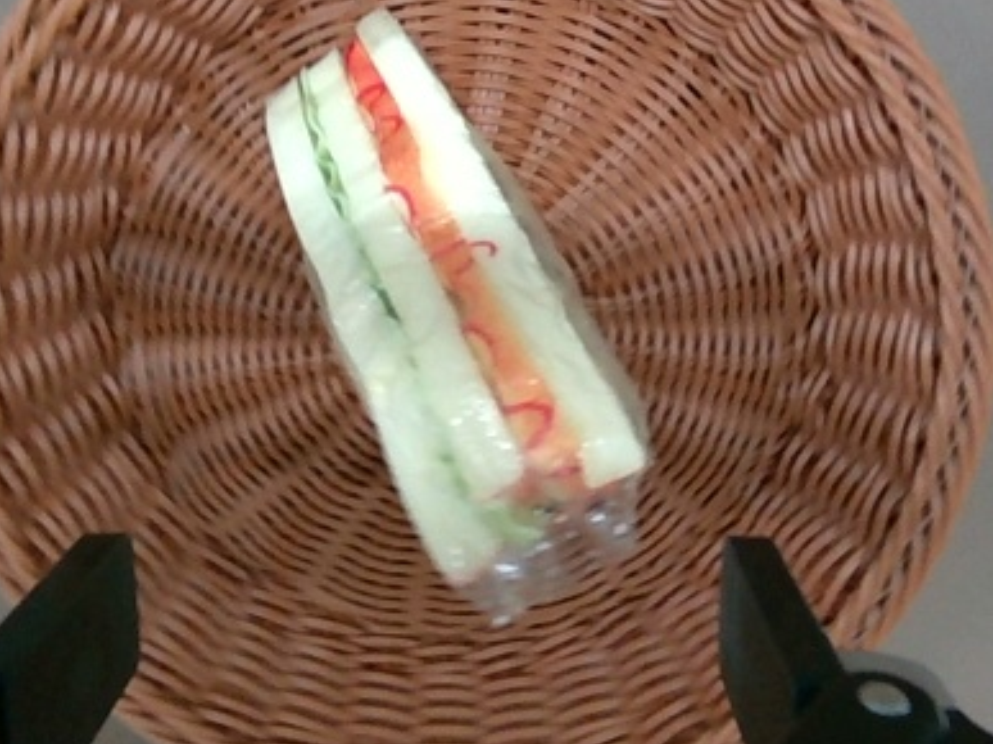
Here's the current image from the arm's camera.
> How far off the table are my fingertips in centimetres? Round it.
The tips are 16 centimeters up.
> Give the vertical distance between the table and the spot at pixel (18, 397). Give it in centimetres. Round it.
Its height is 4 centimeters.
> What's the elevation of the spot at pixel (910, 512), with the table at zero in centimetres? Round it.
Its height is 6 centimeters.
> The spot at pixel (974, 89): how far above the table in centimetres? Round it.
It's 0 centimeters up.
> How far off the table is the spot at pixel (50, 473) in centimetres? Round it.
Its height is 4 centimeters.
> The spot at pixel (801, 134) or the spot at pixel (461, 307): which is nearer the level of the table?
It's the spot at pixel (801, 134).
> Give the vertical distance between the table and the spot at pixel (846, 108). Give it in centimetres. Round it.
Its height is 4 centimeters.
